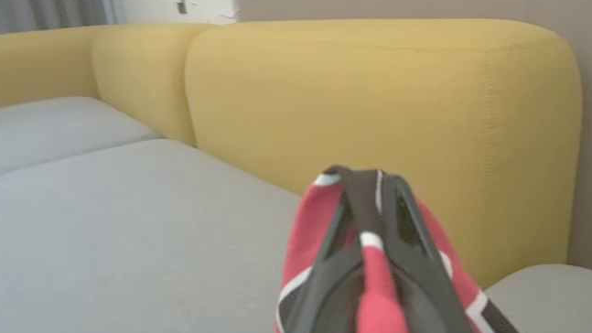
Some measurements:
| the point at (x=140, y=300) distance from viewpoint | 63 cm. |
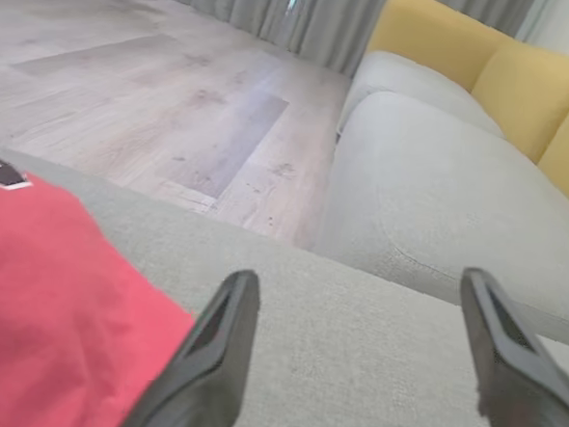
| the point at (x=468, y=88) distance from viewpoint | 262 cm. |
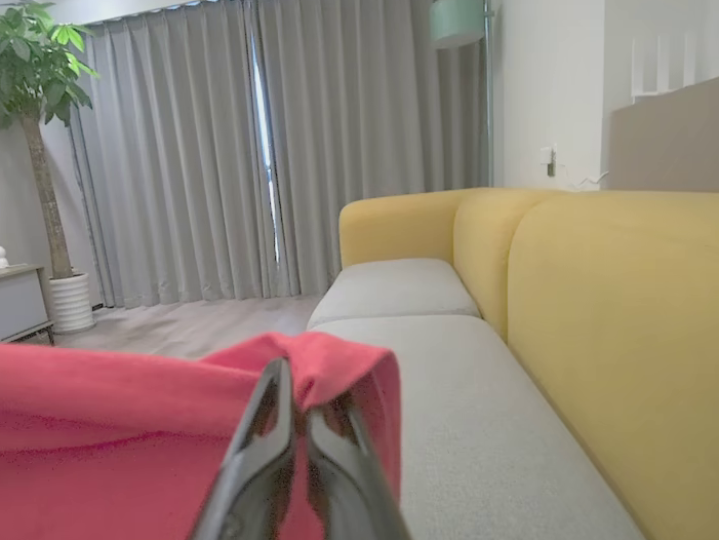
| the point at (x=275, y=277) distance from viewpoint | 368 cm. |
